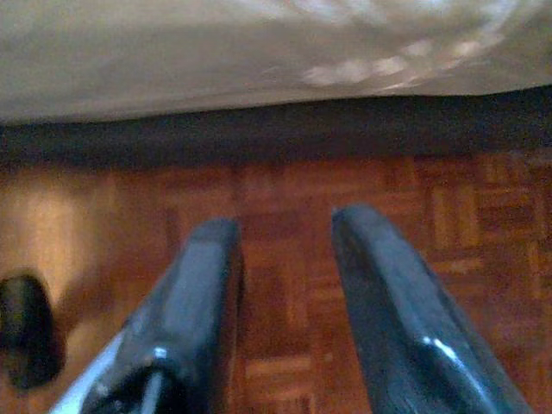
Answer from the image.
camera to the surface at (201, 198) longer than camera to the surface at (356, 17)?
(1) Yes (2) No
1
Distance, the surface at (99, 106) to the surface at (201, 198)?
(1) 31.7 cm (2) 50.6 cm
1
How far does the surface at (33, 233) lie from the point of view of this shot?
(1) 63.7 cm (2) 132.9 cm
1
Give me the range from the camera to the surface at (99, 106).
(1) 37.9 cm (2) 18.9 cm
1
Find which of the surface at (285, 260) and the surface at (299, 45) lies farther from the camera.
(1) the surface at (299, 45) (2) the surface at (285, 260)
2
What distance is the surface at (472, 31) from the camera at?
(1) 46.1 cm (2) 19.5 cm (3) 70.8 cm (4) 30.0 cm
4
